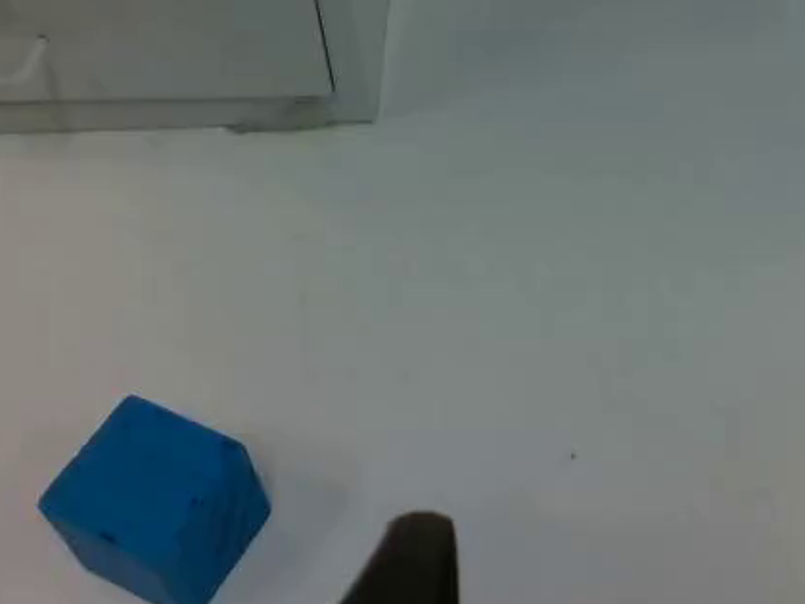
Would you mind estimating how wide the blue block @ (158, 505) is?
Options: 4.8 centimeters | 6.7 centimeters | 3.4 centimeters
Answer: 6.7 centimeters
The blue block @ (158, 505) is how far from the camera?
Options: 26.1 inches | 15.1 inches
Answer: 15.1 inches
